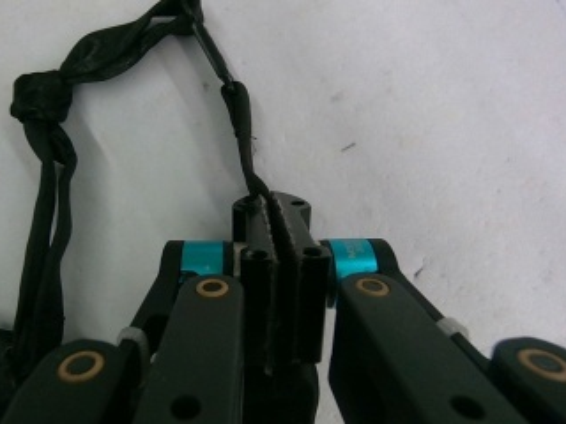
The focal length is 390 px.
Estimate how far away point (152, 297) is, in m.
0.077
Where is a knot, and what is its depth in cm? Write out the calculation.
Position in the image: (41, 101)
Endpoints: (15, 96), (71, 96)
Apparent size = 71 - 15 = 56 px
Real size ≈ 1.6 cm
Depth = focal length * real size / apparent size = 390 * 1.6 / 56 = 11.1 cm
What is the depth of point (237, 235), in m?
0.096
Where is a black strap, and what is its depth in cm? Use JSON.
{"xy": [110, 48], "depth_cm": 11.2}
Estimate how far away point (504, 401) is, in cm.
4.7
